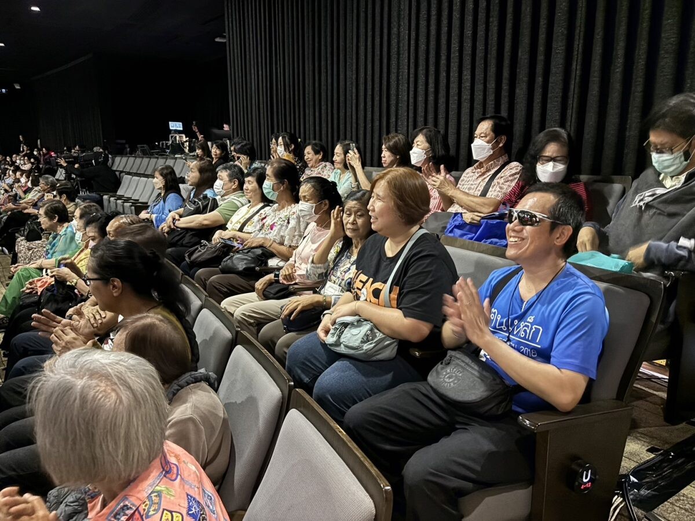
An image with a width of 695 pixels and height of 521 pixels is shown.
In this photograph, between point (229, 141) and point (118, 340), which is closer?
point (118, 340)

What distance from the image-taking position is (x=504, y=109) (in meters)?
3.60

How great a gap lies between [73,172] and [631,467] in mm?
9260

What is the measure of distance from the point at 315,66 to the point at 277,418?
5488 millimetres

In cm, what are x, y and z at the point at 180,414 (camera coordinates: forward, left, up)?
(126, 41, -38)

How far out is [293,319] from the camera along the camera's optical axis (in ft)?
7.88

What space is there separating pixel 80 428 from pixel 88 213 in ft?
10.8

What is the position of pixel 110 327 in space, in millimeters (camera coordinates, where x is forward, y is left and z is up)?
(2217, 1022, -291)

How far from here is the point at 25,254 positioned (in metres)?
4.84

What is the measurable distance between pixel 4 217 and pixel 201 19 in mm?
5220

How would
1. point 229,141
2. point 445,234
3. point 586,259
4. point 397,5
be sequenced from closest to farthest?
1. point 586,259
2. point 445,234
3. point 397,5
4. point 229,141

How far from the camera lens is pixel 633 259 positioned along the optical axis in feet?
6.68

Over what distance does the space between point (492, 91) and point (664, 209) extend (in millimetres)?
1921

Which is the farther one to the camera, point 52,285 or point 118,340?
point 52,285

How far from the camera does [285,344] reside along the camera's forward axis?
239cm

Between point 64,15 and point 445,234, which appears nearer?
point 445,234

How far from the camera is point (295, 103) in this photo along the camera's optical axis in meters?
6.60

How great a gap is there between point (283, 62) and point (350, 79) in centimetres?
171

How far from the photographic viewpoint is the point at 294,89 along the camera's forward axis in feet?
21.6

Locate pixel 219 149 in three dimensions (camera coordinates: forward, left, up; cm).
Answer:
(661, 165, 143)

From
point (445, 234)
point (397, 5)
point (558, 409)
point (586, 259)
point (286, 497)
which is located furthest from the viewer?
point (397, 5)

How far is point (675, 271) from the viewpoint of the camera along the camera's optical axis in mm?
1895

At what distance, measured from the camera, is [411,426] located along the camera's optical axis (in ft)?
5.03
